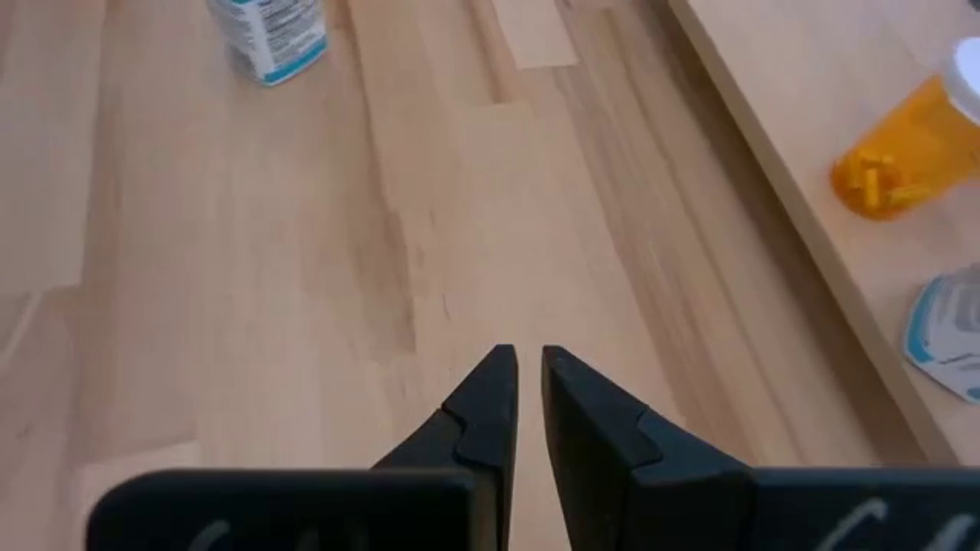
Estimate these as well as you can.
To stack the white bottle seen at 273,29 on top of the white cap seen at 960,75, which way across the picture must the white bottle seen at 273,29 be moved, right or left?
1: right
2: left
1
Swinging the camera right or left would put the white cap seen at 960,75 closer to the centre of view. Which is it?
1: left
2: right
2
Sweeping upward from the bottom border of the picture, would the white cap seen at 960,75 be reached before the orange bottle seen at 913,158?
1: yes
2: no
2
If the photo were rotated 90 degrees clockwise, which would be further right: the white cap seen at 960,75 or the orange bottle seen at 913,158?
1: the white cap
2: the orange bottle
1
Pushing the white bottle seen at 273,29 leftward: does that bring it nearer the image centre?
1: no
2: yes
1
